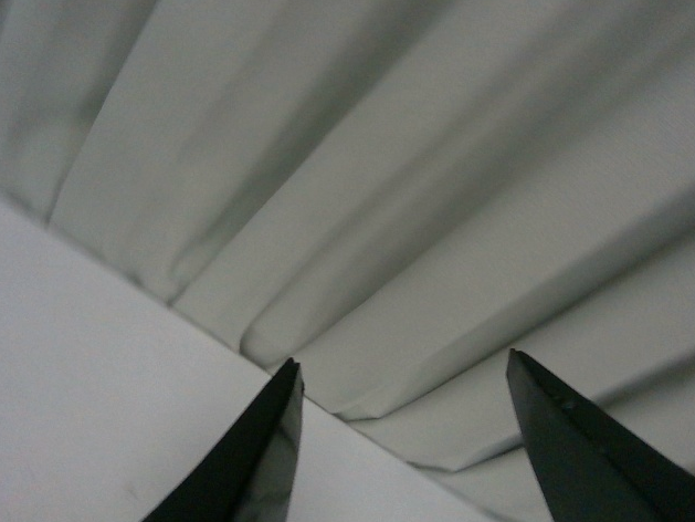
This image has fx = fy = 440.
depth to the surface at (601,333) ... 358 mm
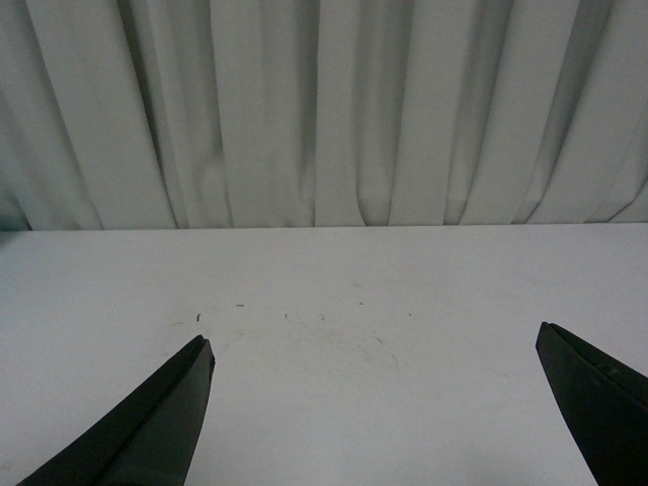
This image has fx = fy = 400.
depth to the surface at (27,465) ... 346 mm
